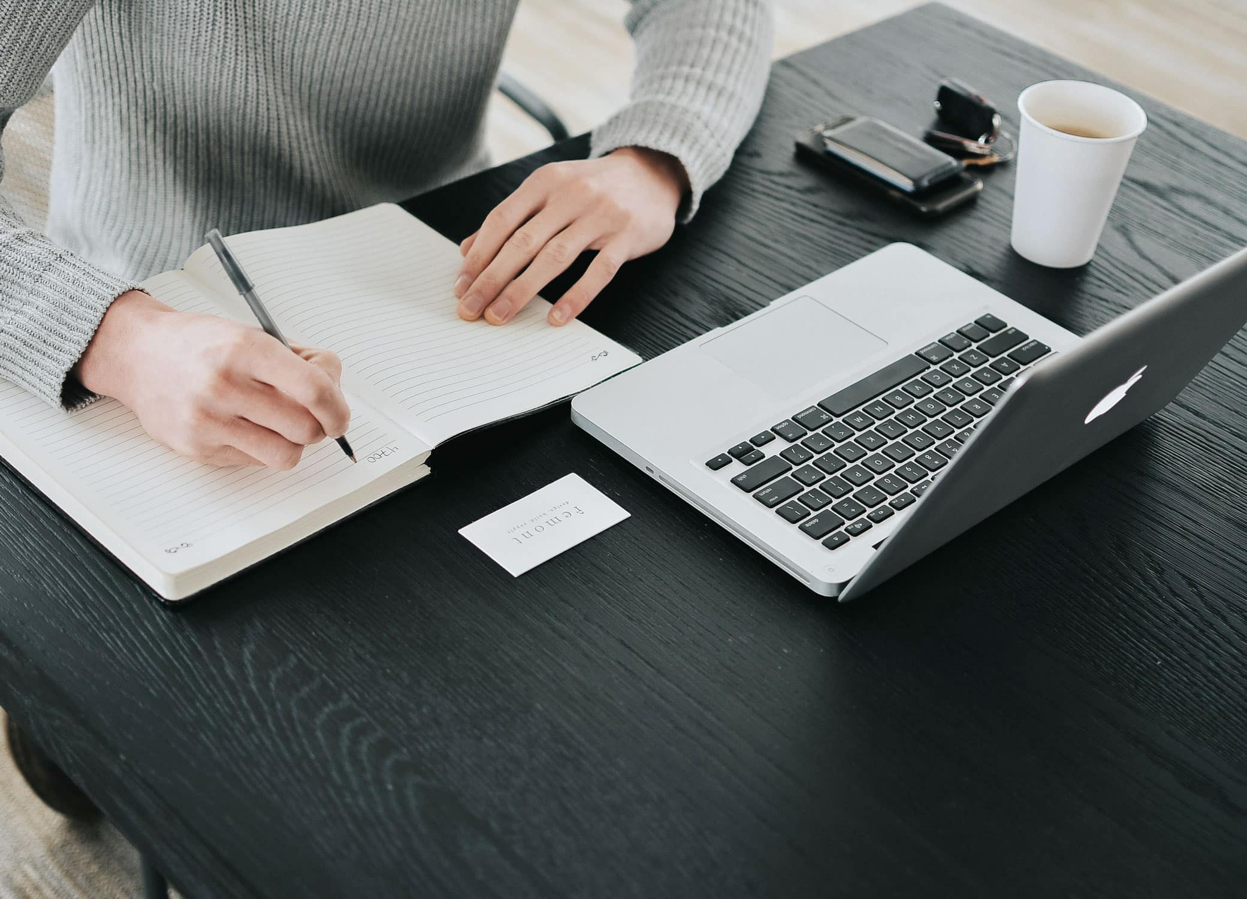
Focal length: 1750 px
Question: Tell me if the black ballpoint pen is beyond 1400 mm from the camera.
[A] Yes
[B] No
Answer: [B]

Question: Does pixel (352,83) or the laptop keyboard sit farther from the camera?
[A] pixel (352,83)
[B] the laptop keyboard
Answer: [A]

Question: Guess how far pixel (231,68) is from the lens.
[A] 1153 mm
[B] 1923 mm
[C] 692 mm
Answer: [A]

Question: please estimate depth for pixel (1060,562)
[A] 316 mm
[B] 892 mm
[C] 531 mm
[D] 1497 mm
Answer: [B]

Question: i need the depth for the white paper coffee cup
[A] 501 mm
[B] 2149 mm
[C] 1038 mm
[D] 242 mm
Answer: [C]

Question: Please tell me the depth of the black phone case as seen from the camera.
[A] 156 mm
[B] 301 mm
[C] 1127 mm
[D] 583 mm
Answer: [C]

